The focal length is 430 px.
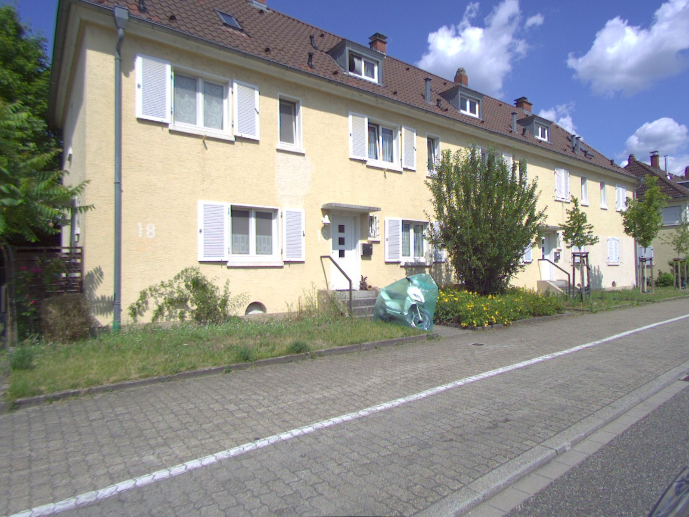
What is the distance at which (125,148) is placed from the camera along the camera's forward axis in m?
9.00

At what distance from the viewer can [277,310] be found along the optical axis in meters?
10.9

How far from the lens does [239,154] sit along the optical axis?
1046 centimetres

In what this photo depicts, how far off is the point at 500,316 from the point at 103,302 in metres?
8.47

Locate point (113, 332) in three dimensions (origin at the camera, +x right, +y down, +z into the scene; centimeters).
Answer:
(-404, 125, 763)

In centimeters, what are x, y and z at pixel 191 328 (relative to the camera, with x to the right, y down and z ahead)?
(-308, 136, 874)

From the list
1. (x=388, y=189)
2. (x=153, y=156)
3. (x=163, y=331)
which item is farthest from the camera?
(x=388, y=189)

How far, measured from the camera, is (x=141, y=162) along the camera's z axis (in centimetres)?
916

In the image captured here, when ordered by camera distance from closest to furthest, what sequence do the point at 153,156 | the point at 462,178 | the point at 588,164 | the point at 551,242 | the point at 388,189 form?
1. the point at 153,156
2. the point at 462,178
3. the point at 388,189
4. the point at 551,242
5. the point at 588,164

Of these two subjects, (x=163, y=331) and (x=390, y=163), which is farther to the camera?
(x=390, y=163)

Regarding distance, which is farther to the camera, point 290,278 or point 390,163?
point 390,163

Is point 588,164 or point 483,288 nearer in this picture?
point 483,288

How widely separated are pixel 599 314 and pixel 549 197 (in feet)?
27.5

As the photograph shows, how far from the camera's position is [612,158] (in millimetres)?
25263

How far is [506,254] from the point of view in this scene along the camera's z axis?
1073 centimetres

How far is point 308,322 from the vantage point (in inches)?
359

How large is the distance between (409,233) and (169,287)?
25.2 ft

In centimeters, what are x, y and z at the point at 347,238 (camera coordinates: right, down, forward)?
(9, -57, 1253)

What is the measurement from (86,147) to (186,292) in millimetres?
3406

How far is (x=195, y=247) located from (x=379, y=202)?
5.66 metres

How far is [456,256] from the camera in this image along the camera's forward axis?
1206 cm

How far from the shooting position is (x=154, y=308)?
29.8ft

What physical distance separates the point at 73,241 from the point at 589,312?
13.7m
